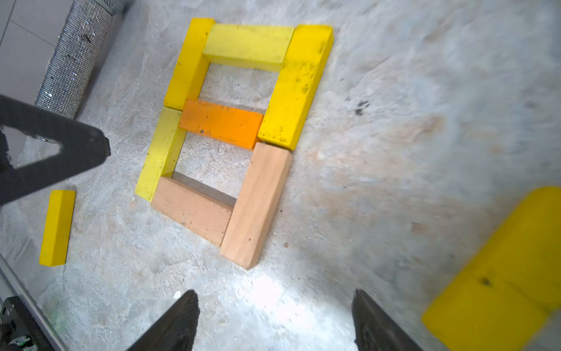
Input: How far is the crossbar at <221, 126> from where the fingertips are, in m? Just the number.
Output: 0.136
